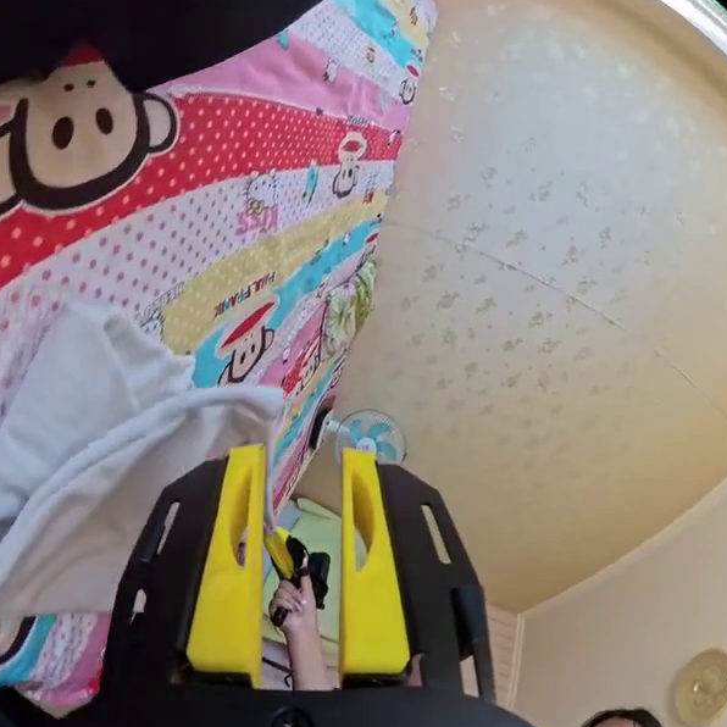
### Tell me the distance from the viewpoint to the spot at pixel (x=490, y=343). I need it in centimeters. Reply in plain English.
I'd say 144 cm.

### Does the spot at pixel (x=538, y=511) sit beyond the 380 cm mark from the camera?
nope

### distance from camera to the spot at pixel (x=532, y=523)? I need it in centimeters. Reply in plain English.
Maybe 181 cm.

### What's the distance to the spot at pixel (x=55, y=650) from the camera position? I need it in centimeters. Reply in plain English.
It's 20 cm away.

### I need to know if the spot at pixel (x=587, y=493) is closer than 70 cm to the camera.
nope

